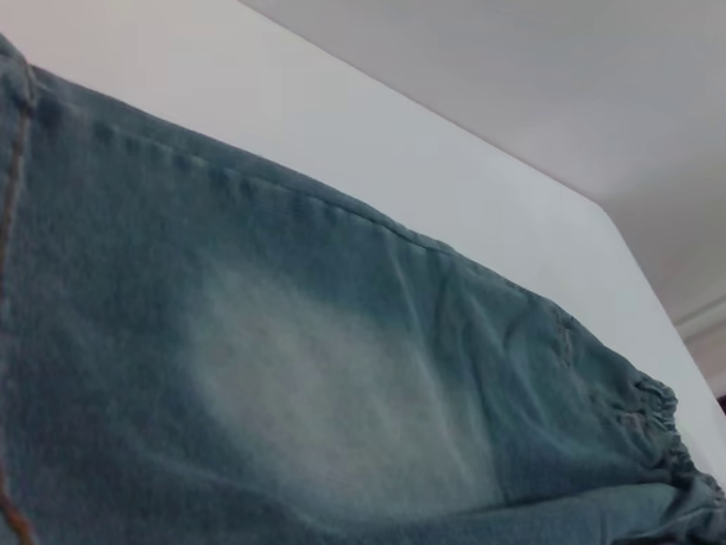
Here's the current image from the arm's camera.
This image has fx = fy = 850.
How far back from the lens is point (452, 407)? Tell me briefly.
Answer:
Measured from the camera, point (452, 407) is 14.7 inches away.
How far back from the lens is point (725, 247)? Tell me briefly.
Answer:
Measured from the camera, point (725, 247) is 43.9 inches away.
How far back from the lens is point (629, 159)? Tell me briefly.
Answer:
Measured from the camera, point (629, 159) is 30.6 inches away.
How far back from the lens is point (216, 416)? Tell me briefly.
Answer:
Measured from the camera, point (216, 416) is 10.4 inches away.
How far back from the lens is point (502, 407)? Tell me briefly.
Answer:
Measured from the camera, point (502, 407) is 16.1 inches away.
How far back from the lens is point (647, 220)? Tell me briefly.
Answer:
Measured from the camera, point (647, 220) is 36.8 inches away.
